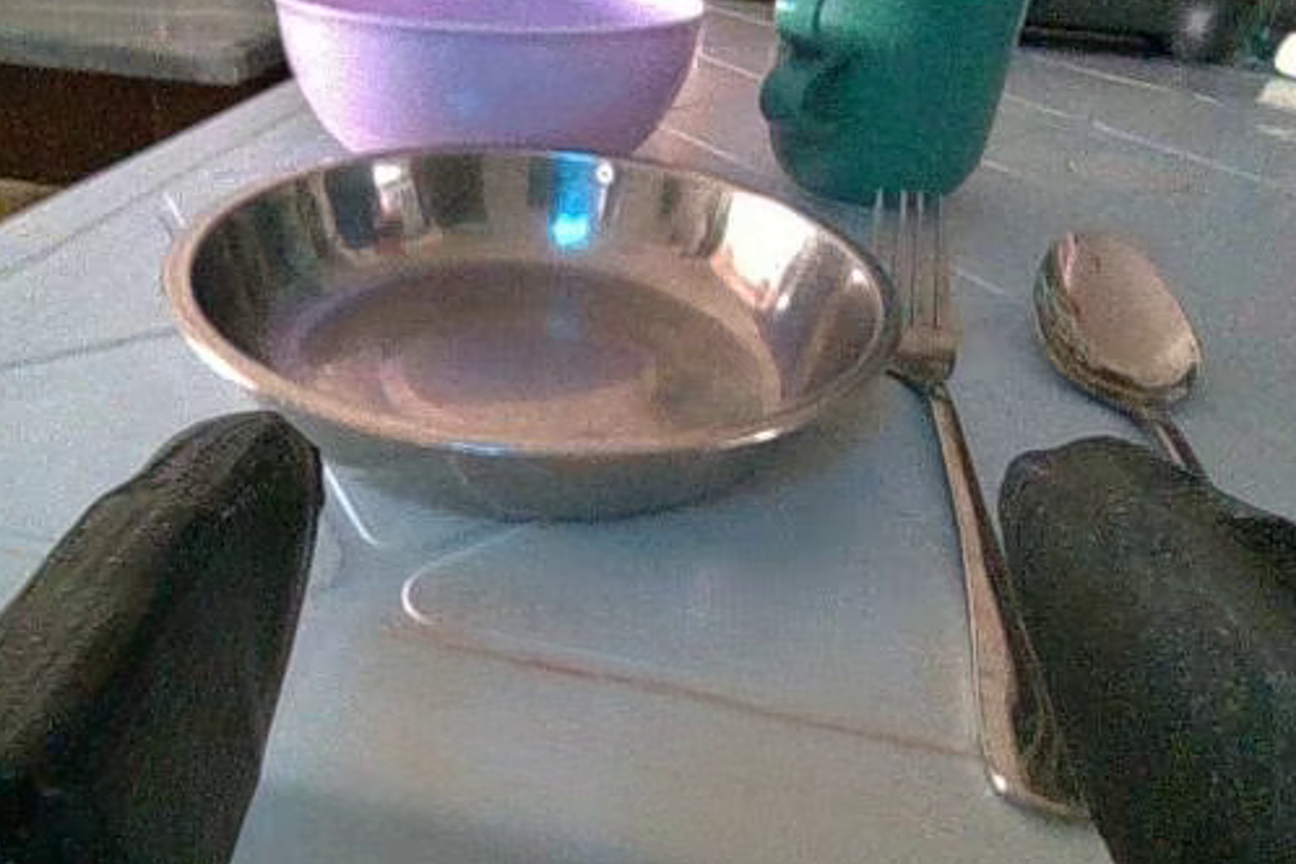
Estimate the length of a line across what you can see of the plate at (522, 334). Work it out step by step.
Real size ≈ 13.7 cm
Opposite edges: (179, 328), (890, 342)
Size in pixels = √((890 − 179)² + (342 − 328)²) = 711 px
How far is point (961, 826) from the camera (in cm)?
14.6
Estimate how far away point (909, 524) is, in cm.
20.7
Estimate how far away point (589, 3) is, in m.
0.41
